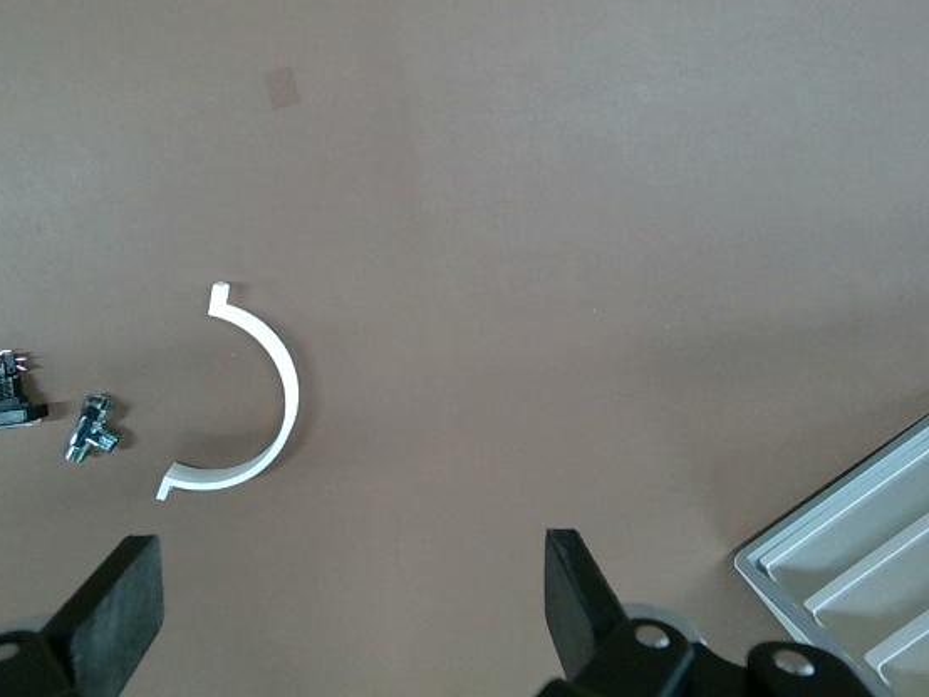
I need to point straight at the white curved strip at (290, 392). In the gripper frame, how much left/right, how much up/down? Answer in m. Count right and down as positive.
[-0.080, 0.047]
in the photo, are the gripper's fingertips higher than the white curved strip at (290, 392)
no
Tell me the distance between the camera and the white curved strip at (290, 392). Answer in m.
0.546
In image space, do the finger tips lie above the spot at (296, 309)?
no
